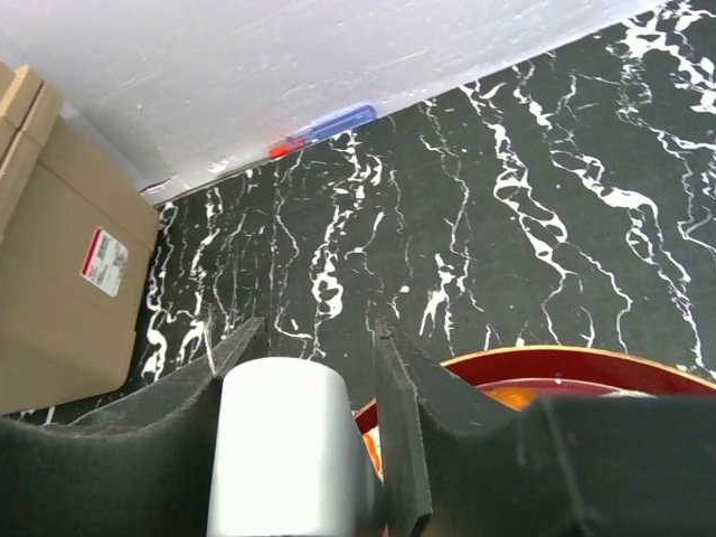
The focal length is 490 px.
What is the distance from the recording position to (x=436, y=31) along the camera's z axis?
42.7 cm

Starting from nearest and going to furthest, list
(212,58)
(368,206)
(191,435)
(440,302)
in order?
(191,435) → (440,302) → (368,206) → (212,58)

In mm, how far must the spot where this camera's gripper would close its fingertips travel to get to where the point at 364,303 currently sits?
215

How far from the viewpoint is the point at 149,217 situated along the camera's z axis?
0.491m

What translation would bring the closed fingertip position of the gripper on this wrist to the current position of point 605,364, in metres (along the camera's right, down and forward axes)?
(0.143, 0.031, 0.109)

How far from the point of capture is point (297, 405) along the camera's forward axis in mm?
89

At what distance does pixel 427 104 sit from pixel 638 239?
0.739ft

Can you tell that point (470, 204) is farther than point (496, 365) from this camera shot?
Yes

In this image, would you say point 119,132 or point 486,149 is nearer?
point 486,149

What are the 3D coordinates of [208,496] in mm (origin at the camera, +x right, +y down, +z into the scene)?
(-25, 39, 81)

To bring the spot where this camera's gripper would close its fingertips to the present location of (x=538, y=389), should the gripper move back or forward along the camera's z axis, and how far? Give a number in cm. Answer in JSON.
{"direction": "forward", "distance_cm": 12.4}

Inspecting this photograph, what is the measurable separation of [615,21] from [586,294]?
0.261m

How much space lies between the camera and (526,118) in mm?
396

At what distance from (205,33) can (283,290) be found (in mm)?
239

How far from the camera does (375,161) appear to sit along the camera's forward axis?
1.443ft

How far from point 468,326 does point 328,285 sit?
117 mm

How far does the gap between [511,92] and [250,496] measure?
41.5cm

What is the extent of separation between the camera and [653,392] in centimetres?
24.5

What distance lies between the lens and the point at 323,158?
1.544 feet

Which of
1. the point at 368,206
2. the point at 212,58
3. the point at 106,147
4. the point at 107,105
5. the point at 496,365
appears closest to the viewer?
the point at 496,365

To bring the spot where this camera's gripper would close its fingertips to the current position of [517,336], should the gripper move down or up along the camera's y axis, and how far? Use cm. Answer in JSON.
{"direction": "down", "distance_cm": 2.3}

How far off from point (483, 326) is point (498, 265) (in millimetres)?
46

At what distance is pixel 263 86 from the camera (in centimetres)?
46.6

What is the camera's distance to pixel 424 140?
0.428 meters

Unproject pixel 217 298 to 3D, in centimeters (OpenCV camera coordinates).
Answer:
(-12.5, 2.6, 42.7)

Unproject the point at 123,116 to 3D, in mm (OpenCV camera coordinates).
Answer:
(-239, -154, 485)

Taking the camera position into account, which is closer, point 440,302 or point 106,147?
point 440,302
